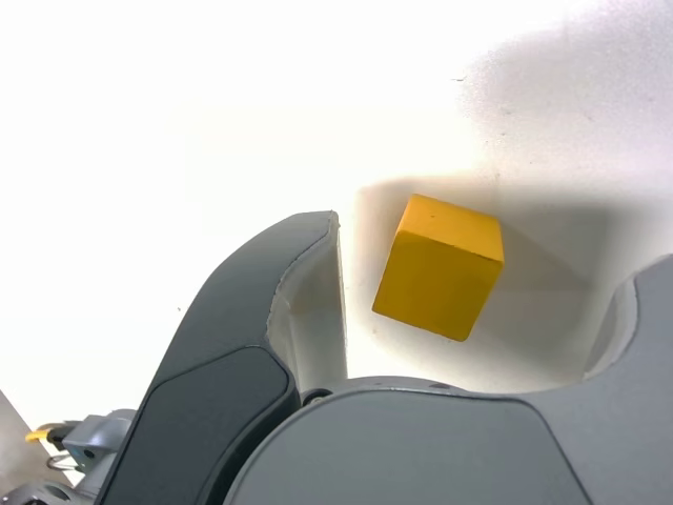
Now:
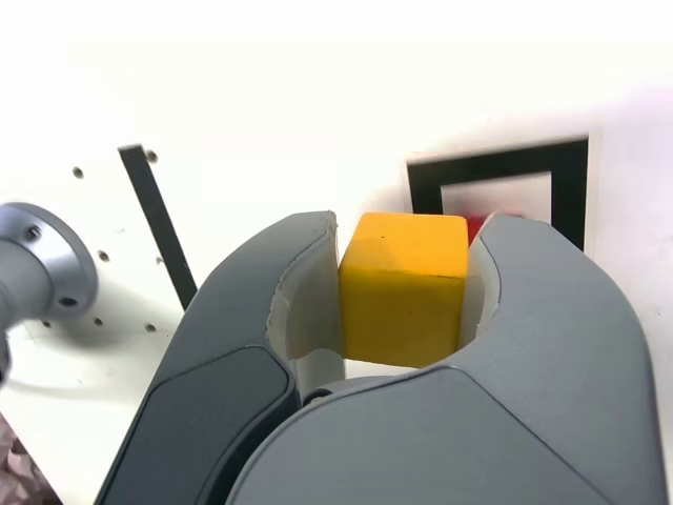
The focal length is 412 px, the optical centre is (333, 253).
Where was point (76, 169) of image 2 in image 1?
hidden
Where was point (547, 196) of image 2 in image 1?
out of view
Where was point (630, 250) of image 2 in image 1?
out of view
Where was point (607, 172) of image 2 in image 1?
out of view
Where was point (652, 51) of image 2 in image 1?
out of view
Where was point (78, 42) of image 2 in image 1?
hidden
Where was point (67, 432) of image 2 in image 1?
out of view
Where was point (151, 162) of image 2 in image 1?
hidden
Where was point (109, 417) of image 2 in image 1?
out of view
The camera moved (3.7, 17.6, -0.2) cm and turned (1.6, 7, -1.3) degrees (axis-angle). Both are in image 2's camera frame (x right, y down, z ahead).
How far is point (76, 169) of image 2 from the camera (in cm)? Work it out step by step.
Match in image 1: hidden, so can't triangulate
Depth: about 29.3 cm
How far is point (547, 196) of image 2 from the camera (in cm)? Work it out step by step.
Match in image 1: out of view, so can't triangulate
Depth: about 23.5 cm
